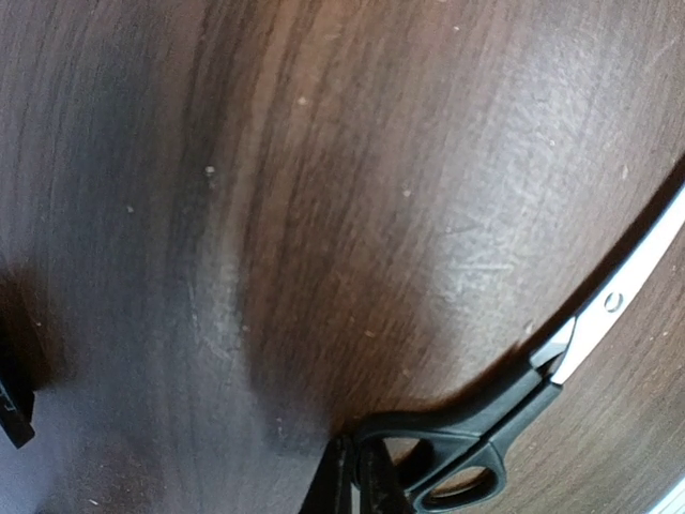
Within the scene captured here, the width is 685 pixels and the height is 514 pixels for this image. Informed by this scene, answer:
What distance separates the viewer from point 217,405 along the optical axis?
3.48 inches

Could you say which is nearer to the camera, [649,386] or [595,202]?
[595,202]

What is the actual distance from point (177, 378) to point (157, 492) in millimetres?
69

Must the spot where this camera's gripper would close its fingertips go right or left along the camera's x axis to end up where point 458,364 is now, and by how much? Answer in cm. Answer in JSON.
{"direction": "right", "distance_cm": 2.5}

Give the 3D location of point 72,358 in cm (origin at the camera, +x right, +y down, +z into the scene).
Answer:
(-8.6, 2.8, 8.5)

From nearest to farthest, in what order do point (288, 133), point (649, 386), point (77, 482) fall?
point (288, 133) → point (649, 386) → point (77, 482)

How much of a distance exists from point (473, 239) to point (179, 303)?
0.067m

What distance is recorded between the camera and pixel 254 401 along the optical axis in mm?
87

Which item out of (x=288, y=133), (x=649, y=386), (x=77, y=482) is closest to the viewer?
(x=288, y=133)

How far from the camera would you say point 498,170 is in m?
0.066

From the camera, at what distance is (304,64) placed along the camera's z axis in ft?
0.195

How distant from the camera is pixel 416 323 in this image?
0.079 m

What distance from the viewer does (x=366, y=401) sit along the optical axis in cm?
8.7

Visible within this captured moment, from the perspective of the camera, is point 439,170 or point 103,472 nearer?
point 439,170

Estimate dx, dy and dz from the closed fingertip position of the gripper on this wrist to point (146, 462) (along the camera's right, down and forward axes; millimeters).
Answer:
(-74, 16, 8)

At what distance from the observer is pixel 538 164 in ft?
0.214

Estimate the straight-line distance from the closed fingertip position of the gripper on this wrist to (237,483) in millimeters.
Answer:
45

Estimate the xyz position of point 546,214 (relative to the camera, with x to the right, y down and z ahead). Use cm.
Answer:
(4.2, -1.1, 6.9)

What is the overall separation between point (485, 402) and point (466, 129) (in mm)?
65

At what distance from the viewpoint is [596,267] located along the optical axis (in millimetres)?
73

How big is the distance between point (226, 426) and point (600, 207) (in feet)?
0.368

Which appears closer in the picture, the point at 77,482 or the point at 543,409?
the point at 543,409

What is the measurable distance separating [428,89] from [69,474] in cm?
20.0

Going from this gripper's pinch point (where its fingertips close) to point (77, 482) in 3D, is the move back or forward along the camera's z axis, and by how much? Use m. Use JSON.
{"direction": "forward", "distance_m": 0.020}

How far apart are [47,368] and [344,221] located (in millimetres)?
110

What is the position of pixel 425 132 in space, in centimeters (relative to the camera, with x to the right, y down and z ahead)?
(1.4, -2.6, 6.4)

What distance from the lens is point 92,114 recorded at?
6.1 cm
